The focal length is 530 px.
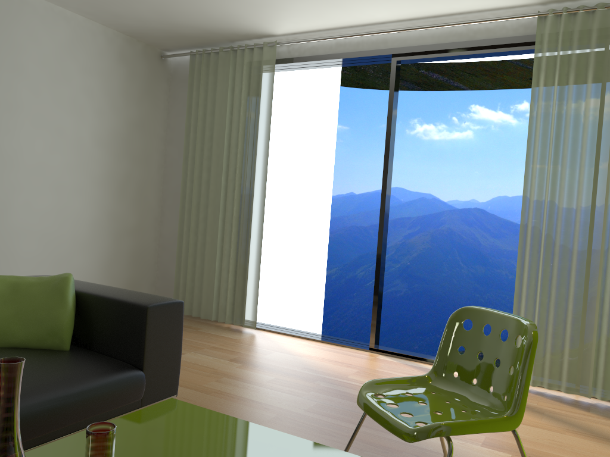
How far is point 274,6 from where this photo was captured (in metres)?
4.00

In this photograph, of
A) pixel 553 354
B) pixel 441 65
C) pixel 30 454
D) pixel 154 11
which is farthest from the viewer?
pixel 441 65

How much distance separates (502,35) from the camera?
3866mm

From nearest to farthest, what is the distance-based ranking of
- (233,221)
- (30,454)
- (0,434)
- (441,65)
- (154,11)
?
(0,434) < (30,454) < (154,11) < (233,221) < (441,65)

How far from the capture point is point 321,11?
4.01 metres

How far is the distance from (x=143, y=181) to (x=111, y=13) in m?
1.58

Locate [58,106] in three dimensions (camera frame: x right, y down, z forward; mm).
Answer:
(-2048, -1015, 4381)

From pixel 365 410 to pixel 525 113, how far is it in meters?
8.95

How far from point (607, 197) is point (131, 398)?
10.0 feet

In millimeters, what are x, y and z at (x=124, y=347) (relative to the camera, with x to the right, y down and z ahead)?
(-828, 546, 2428)

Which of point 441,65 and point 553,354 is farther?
point 441,65

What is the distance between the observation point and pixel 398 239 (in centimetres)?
1041

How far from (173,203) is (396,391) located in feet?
12.7

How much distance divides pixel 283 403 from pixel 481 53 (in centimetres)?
290

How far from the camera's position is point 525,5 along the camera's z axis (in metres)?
3.64

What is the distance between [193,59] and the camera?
5.17 metres

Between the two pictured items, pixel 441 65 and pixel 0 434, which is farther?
pixel 441 65

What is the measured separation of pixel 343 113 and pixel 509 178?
3370mm

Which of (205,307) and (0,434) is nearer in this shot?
(0,434)

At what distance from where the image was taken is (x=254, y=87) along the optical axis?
4.78 m

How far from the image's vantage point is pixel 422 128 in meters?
10.3

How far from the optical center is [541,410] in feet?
10.5

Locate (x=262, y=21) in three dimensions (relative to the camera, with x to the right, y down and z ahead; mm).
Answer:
(-349, -1695, 4327)
